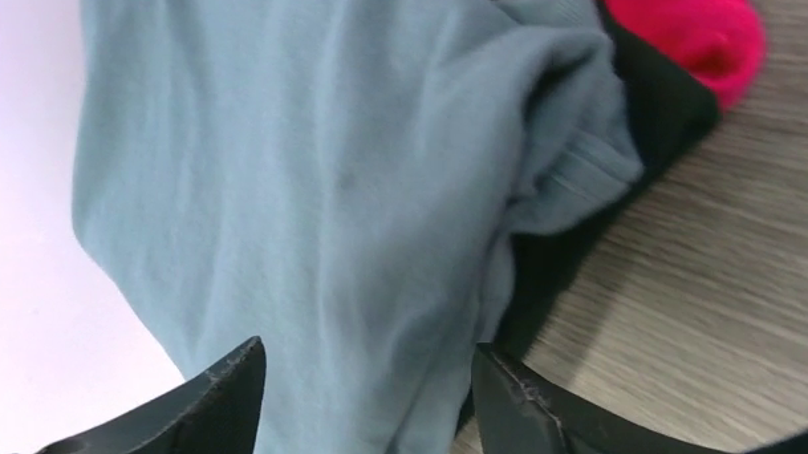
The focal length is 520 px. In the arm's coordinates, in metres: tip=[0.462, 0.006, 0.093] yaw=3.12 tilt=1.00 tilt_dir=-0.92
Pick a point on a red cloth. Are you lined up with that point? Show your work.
Red cloth: pixel (697, 15)
Where the gripper would land if it went straight down: (372, 354)
Gap right in the image ≈ 0.062 m
Gap up in the image ≈ 0.091 m
Image right, in the arm's axes = (cos(yaw), sin(yaw)) = (cos(3.12), sin(3.12)) = (-1.000, 0.022)
Image up, in the arm's axes = (-sin(yaw), cos(yaw)) = (-0.022, -1.000)
Move = gap right × image right + gap up × image up = 0.062 × (-1.000, 0.022) + 0.091 × (-0.022, -1.000) = (-0.064, -0.090) m
Target = tip + move = (0.462, 0.006) + (-0.064, -0.090) = (0.398, -0.084) m
Distance to move = √((-0.064)² + (-0.090)²) = 0.110 m
Lined up (within 0.02 m)? 0.110 ≥ 0.02, so no
